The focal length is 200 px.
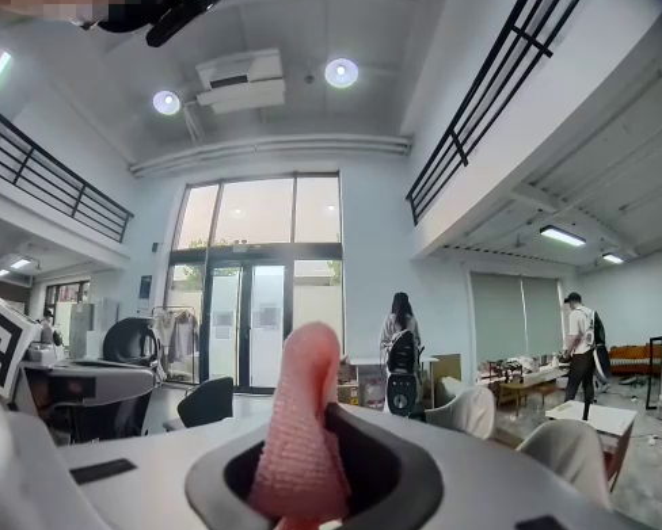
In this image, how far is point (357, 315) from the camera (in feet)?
10.693

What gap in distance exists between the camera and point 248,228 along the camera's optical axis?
3.975 m

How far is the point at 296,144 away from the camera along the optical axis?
3942 mm

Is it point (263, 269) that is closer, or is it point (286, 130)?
point (263, 269)

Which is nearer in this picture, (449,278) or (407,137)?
(449,278)

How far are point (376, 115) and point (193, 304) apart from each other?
5.512 m

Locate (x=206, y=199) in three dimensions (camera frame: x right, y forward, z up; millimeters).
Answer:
(-2748, 4183, 1557)

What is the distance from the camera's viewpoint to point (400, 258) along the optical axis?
3.598m

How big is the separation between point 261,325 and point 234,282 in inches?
38.24

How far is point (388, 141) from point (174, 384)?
20.512 feet

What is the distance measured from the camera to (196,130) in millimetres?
3715

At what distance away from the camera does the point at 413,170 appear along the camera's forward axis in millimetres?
3961

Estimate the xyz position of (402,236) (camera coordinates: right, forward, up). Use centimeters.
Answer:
(130.4, 373.4, 54.3)

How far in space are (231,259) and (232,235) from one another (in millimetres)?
552

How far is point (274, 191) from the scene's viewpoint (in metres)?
4.305

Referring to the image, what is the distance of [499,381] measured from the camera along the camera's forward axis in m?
2.840

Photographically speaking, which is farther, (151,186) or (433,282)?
(151,186)
